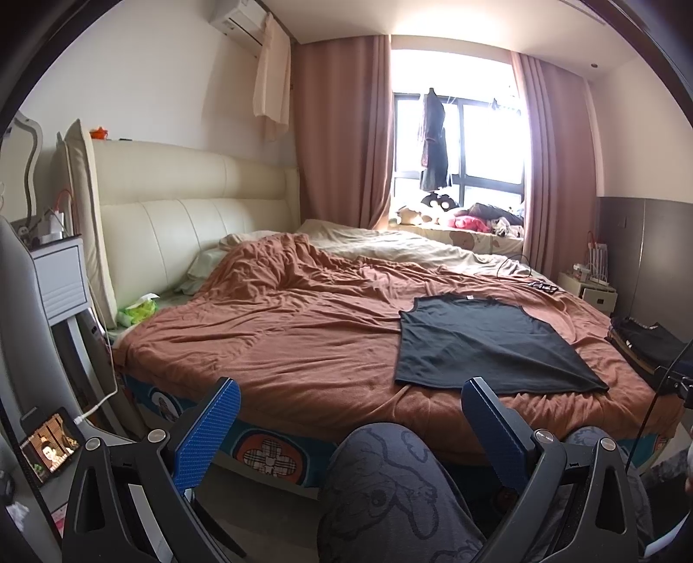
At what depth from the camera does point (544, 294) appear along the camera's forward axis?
0.858 m

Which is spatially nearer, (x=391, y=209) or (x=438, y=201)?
(x=391, y=209)

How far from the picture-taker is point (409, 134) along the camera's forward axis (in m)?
2.331

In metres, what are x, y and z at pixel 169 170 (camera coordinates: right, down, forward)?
(-0.719, -0.521, 0.795)

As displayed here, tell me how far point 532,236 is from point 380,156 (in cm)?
126.1

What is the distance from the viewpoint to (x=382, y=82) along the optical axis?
145.6 cm

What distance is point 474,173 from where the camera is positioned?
7.750ft

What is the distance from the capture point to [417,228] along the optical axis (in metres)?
1.905

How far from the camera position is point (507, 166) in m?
2.226

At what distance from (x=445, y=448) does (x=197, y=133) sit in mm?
1516

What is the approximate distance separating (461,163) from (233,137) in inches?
87.59

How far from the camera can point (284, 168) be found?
1.813 metres

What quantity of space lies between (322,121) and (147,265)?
1.629 metres

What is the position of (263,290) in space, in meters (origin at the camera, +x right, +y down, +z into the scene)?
(-0.305, -0.034, 0.927)

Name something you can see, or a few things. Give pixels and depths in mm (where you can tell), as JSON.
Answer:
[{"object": "cream padded headboard", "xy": [190, 216], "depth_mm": 935}, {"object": "wide bed", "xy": [282, 341], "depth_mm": 588}, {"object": "air conditioner", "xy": [236, 17]}, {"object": "white wall", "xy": [143, 87]}]

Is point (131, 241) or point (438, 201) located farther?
point (438, 201)

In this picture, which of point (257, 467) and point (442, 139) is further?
point (442, 139)

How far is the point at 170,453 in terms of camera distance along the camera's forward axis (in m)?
0.060
